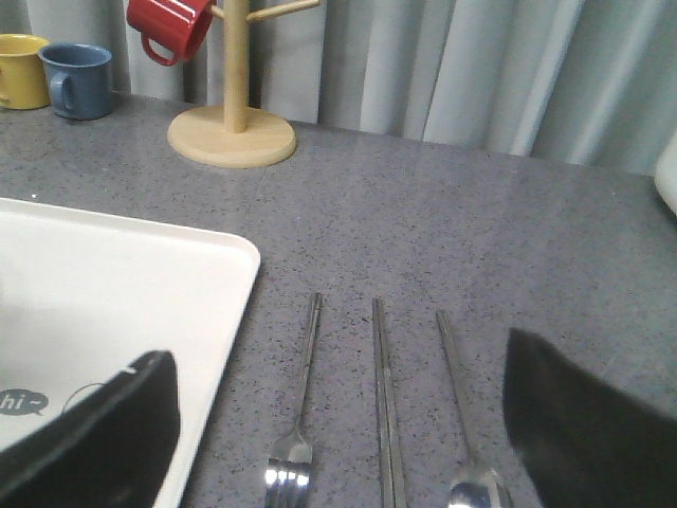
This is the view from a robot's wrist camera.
pixel (504, 94) depth (from camera): 66.6cm
viewer distance to pixel (278, 385): 34.7cm
pixel (80, 182) z distance from camera: 50.6cm
